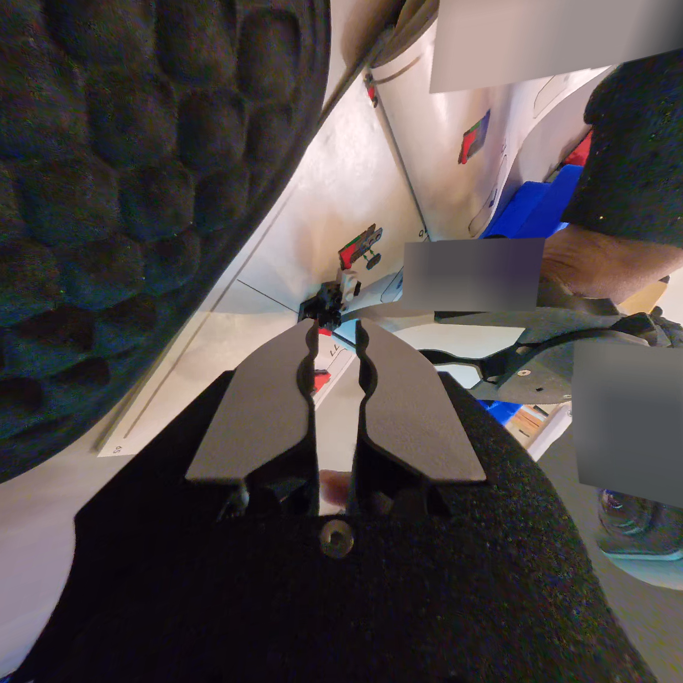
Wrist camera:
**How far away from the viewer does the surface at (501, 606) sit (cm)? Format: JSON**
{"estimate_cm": 4.2}

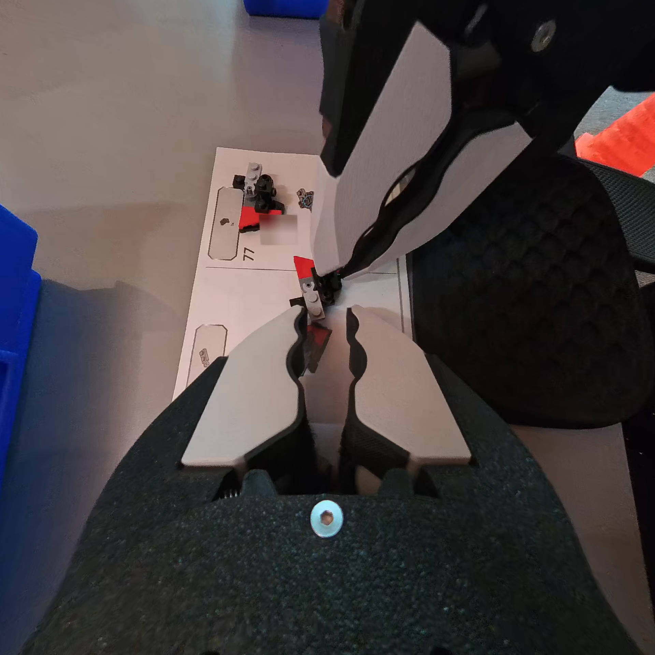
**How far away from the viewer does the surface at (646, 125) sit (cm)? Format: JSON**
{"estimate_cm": 90.9}

